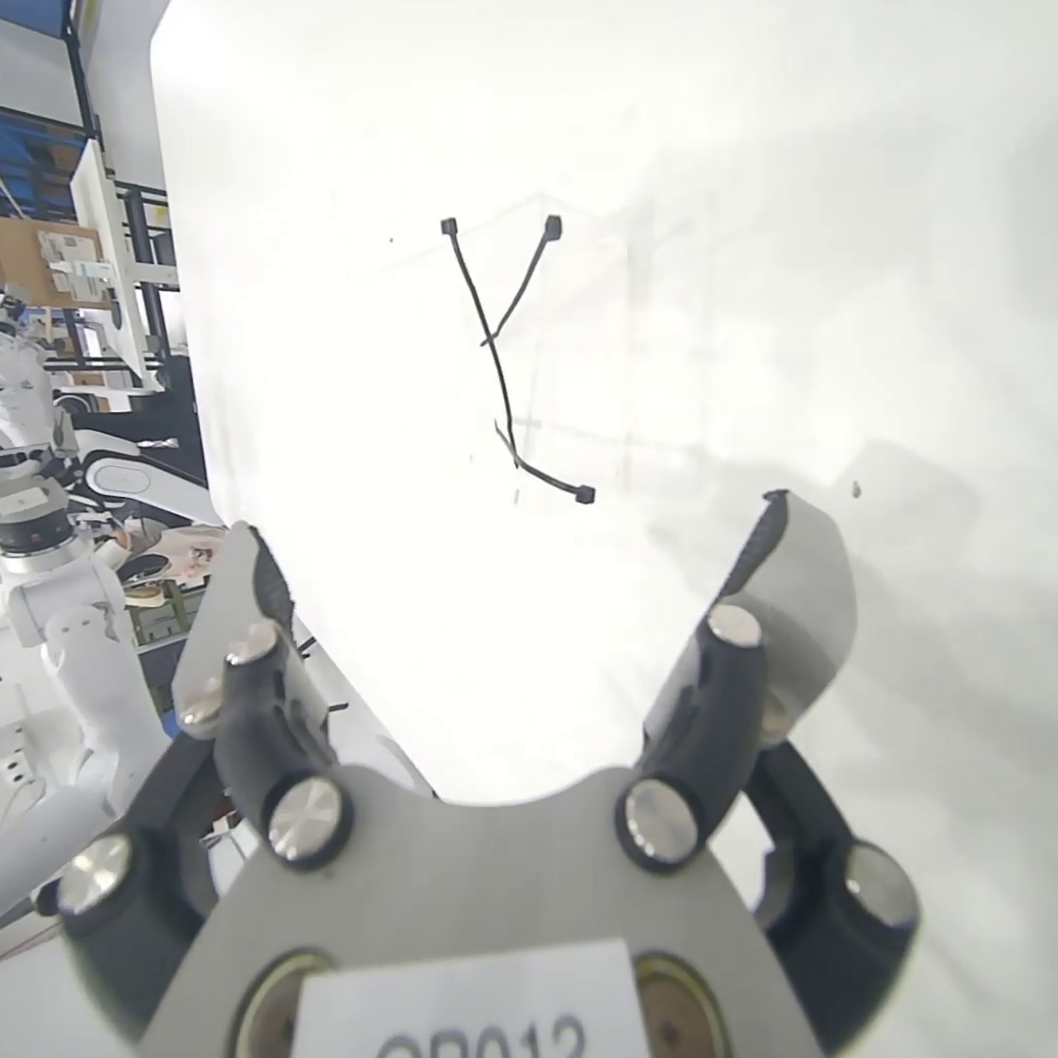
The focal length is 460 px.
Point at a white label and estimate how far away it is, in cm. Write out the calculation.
Position in the image: (562, 1006)
Edges: (300, 1003), (638, 1003)
Size in the image = 638 - 300 = 338 px
Real size ≈ 3.2 cm
Depth = focal length × real size / size in the image = 460 × 3.2 / 338 = 4.4 cm
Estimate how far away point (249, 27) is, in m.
0.30
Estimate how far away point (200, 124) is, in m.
0.40
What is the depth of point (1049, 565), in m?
0.09
